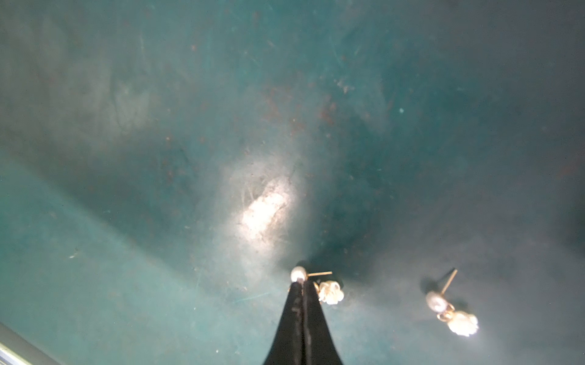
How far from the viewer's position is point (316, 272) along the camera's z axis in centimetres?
10.6

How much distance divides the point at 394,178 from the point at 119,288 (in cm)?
17.3

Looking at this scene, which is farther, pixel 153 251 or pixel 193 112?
pixel 153 251

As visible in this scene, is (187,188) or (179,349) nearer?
(187,188)

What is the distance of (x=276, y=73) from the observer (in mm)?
86

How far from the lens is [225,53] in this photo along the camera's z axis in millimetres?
88

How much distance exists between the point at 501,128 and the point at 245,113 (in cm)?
10.3

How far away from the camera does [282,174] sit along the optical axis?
0.316 feet

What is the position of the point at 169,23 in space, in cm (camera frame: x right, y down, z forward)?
(-5.4, -6.3, 8.8)

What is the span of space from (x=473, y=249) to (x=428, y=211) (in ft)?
0.086

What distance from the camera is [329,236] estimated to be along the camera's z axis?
0.100m

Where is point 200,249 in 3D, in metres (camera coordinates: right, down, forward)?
(-0.052, 0.036, 0.114)

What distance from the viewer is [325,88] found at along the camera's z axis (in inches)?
3.34

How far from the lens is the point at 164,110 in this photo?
9.8cm

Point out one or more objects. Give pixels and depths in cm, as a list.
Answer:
- pearl stud earring (297, 273): 10.6 cm
- scuffed teal mat (142, 158): 10.6 cm

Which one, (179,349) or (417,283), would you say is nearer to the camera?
(417,283)

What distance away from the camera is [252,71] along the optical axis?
88 millimetres

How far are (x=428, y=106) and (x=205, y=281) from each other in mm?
138
